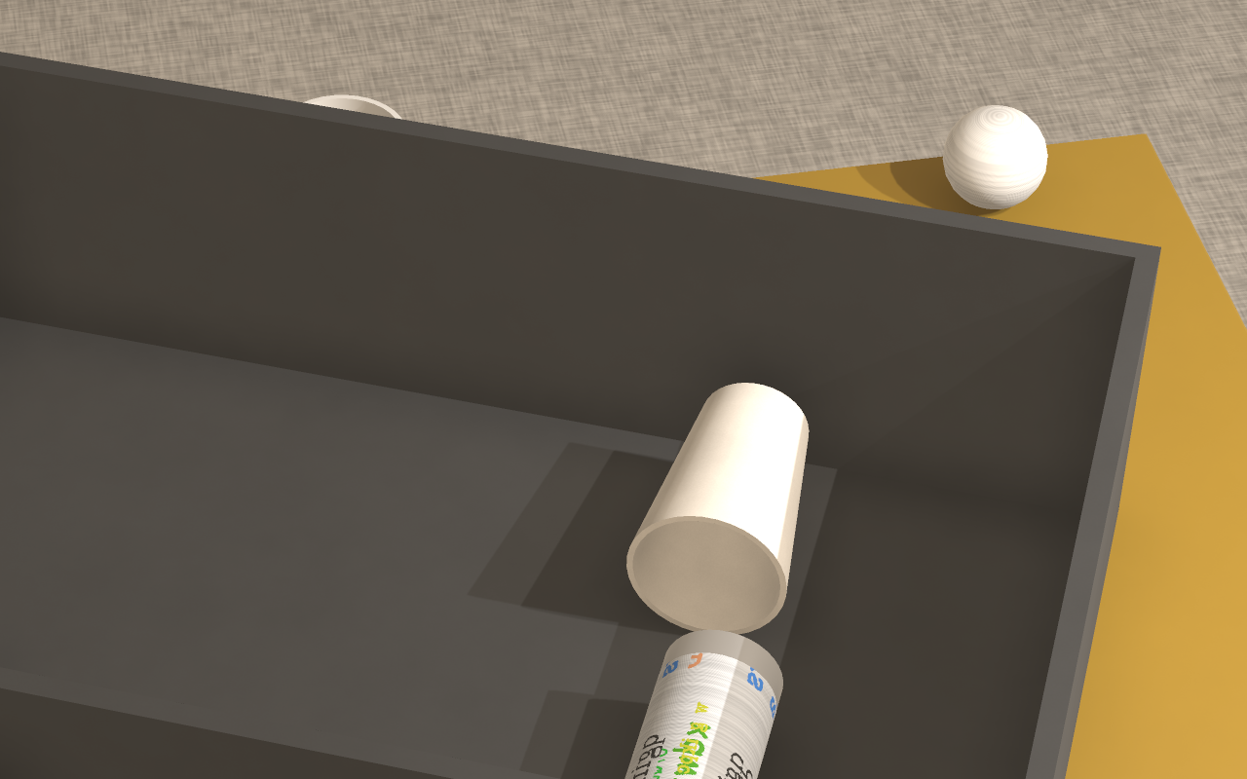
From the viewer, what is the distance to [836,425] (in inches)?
67.52

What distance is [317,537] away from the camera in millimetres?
1691

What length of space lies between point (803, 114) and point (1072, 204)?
131.0cm

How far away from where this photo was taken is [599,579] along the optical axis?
1.673 m

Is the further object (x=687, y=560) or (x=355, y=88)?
(x=355, y=88)

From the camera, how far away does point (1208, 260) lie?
1867 mm

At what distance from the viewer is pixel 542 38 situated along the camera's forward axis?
10.753 feet

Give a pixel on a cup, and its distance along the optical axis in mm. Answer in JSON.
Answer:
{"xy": [734, 490], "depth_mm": 1615}

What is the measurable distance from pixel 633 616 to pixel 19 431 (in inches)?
13.11

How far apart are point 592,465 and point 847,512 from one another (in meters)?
0.130

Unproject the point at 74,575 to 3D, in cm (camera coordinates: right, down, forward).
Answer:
(-26.5, 9.0, 166.7)

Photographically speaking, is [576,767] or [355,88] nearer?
[576,767]

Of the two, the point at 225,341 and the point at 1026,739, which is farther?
the point at 225,341

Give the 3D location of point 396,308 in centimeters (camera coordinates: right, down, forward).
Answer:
(-11.4, -4.1, 173.5)

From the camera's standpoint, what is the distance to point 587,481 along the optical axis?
5.656 feet

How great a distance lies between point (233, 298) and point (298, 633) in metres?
0.204

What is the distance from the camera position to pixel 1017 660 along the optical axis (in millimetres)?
1639

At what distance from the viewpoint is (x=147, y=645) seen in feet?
5.362
